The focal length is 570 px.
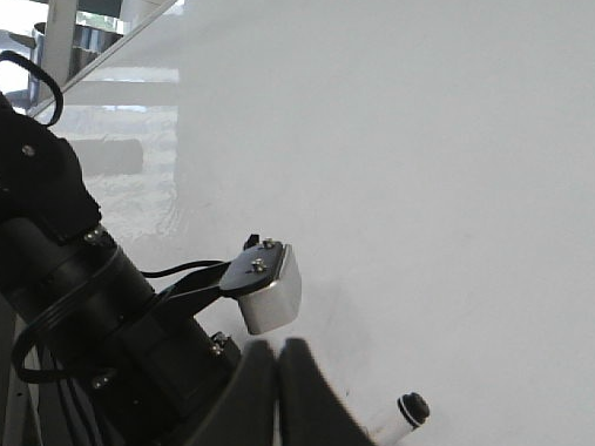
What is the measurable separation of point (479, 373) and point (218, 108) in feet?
1.279

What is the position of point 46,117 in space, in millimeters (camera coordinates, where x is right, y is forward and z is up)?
(-351, 798, 147)

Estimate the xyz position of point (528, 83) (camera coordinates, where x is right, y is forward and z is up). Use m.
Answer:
(0.161, 0.409, 0.097)

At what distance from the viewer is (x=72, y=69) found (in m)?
0.854

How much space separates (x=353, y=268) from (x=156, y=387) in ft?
0.539

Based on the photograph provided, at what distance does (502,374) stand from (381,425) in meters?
0.070

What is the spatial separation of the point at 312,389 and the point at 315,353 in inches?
11.16

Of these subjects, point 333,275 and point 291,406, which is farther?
point 333,275

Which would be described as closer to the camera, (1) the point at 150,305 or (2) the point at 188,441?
(2) the point at 188,441

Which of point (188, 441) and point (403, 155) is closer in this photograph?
point (188, 441)

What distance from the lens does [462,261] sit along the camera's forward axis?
355 millimetres

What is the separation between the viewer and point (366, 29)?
0.540 meters

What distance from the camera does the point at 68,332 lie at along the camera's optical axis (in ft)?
0.913

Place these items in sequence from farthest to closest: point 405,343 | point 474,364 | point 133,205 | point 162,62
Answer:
1. point 162,62
2. point 133,205
3. point 405,343
4. point 474,364

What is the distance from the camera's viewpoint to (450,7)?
49.3 centimetres

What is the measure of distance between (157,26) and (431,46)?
45.3cm

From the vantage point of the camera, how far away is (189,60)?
2.261 feet

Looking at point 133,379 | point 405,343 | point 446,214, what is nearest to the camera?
point 133,379

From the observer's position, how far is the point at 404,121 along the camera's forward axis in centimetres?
44.9

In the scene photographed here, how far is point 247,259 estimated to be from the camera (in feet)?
0.959

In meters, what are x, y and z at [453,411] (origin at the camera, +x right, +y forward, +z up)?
(0.082, 0.305, -0.099)

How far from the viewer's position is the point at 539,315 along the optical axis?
31.4cm

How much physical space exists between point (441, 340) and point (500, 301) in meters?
0.040
